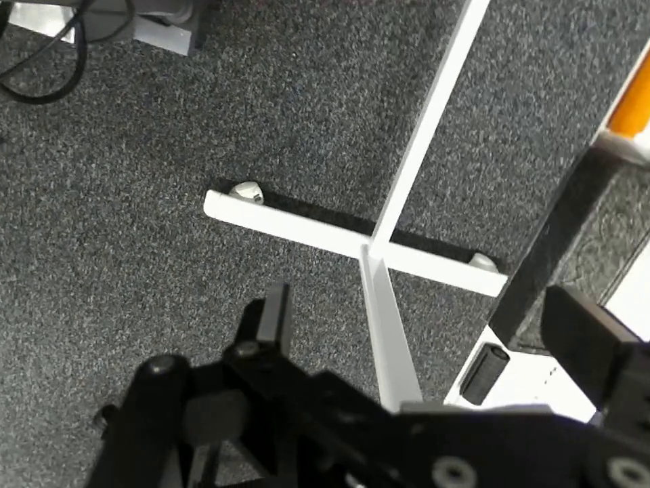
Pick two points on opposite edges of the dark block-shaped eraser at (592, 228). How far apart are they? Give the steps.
Actual size ≈ 12.2 cm
Edge pixels: (509, 348), (638, 164)
Size in the image = √((638 - 509)² + (348 - 164)²) = 225 px
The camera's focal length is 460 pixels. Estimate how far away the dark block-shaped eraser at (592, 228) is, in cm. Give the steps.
Depth = focal length × actual size / size in the image = 460 × 12.2 / 225 = 24.9 cm
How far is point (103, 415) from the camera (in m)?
1.350
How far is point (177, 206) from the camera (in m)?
1.109
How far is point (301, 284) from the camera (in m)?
1.203
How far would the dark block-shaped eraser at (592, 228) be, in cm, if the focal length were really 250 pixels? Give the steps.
Depth = focal length × actual size / size in the image = 250 × 12.2 / 225 = 13.6 cm
